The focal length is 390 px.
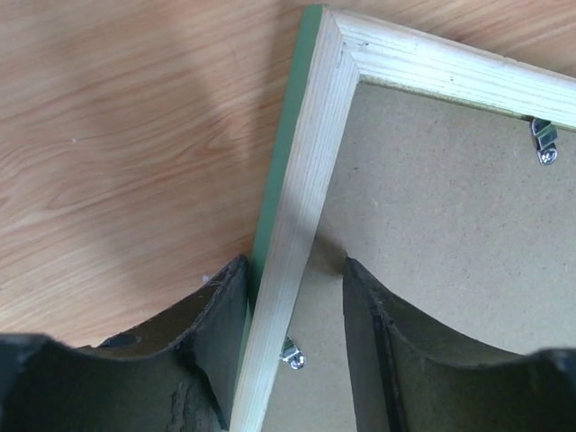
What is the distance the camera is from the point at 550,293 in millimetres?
189

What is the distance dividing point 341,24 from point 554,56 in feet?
0.310

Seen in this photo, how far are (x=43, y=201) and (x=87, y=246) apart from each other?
0.066 feet

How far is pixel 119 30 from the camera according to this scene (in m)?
0.109

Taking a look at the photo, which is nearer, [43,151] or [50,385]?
[50,385]

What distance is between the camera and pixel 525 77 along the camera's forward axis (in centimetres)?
12.4

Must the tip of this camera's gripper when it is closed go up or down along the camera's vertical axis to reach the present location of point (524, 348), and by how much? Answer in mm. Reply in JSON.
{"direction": "down", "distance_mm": 52}

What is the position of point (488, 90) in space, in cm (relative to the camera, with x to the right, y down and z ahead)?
(6.5, -4.0, 12.3)

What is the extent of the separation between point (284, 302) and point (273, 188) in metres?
0.041

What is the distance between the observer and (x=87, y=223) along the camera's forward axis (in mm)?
131

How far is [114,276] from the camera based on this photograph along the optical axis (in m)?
0.141

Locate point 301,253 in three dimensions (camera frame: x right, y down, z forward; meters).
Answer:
(0.005, 0.013, 0.132)

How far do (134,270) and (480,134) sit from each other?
0.445 feet

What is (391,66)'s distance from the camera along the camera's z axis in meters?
0.113

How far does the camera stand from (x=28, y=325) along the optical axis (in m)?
0.142

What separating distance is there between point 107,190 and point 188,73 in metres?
0.046

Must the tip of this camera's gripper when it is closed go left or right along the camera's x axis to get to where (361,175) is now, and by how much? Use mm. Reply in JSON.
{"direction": "right", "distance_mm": 24}

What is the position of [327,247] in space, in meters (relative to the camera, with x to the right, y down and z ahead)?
(0.015, 0.012, 0.147)

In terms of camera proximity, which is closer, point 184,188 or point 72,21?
point 72,21

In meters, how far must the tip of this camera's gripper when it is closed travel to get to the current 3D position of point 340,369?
0.062

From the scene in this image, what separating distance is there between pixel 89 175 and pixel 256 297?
2.65 inches

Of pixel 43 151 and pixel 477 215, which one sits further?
pixel 477 215

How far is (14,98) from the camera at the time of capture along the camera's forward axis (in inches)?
4.33

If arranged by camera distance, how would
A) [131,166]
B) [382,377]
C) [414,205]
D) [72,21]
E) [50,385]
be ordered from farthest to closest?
[414,205] → [131,166] → [72,21] → [382,377] → [50,385]

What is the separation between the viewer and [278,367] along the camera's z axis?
168mm

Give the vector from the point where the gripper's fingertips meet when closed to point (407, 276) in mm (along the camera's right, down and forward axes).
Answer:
(48, 7, 12)

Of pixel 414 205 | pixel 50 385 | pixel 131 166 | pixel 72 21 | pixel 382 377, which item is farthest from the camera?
pixel 414 205
